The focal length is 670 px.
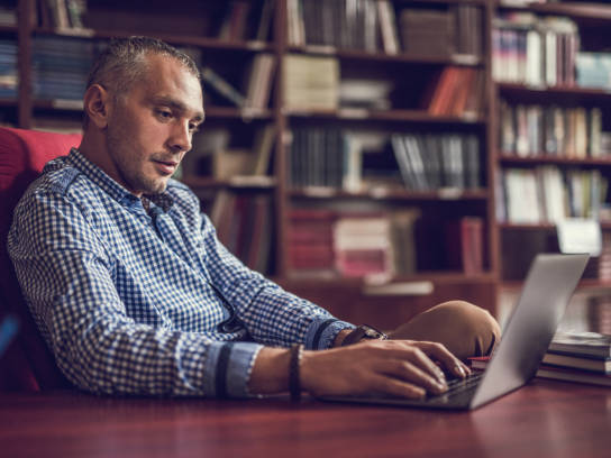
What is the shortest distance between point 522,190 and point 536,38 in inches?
29.6

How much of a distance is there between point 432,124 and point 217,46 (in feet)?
3.79

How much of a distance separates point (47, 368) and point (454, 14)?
2640 millimetres

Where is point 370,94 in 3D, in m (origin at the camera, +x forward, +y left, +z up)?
(3.36, -0.33, 0.68)

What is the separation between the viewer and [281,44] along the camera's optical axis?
2.90 m

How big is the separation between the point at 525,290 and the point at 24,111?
240 cm

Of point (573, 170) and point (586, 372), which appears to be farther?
point (573, 170)

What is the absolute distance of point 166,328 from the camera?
4.19 feet

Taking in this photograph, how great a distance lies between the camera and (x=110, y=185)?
1337 mm

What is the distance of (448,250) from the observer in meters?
3.24

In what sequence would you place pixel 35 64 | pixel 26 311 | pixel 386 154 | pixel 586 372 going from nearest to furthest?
pixel 586 372, pixel 26 311, pixel 35 64, pixel 386 154

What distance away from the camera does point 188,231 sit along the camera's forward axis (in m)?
1.51

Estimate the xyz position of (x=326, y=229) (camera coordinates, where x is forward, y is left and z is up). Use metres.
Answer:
(3.01, -0.09, 0.00)

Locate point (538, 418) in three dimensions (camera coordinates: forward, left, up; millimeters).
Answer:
(716, -251, -204)

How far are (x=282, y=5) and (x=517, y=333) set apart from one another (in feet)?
7.89

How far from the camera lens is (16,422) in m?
0.73

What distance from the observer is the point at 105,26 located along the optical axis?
293cm

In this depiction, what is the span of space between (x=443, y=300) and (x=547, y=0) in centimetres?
167

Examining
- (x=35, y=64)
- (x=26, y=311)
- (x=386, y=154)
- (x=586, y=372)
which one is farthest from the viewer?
(x=386, y=154)

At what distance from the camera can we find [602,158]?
3350 mm

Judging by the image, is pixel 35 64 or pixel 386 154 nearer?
pixel 35 64

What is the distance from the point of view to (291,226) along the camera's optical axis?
2.99 m

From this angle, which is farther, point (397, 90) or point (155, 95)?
point (397, 90)
